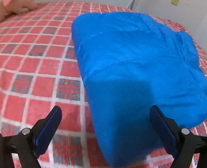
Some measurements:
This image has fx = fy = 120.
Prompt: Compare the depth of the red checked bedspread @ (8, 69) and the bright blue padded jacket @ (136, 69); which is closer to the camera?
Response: bright blue padded jacket

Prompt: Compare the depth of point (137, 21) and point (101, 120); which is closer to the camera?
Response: point (101, 120)

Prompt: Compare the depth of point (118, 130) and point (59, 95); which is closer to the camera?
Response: point (118, 130)

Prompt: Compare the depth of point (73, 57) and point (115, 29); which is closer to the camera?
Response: point (115, 29)

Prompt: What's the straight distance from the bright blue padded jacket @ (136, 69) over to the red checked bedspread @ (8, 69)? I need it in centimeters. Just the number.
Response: 25.0

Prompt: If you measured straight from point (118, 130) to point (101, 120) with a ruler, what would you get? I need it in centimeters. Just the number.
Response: 2.0

